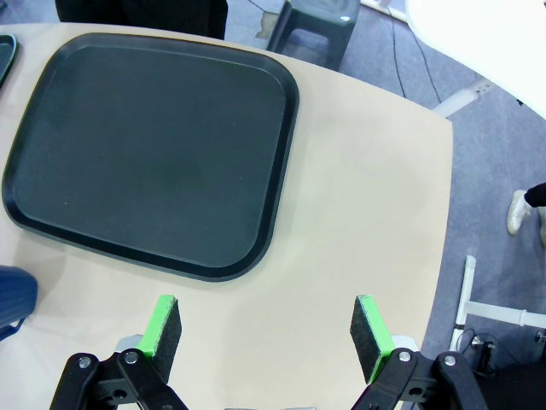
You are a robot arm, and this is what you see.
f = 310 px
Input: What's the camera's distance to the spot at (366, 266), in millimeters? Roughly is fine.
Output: Around 347 mm.
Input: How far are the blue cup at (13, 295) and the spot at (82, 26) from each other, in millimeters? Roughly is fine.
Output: Around 375 mm.
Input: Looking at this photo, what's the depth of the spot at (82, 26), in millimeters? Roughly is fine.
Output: Around 332 mm.
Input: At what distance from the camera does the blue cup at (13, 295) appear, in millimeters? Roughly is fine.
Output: Around 235 mm.
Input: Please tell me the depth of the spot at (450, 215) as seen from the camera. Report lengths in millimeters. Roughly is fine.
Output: Around 1345 mm.
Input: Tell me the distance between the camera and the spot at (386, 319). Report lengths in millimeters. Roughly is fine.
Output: Around 343 mm.
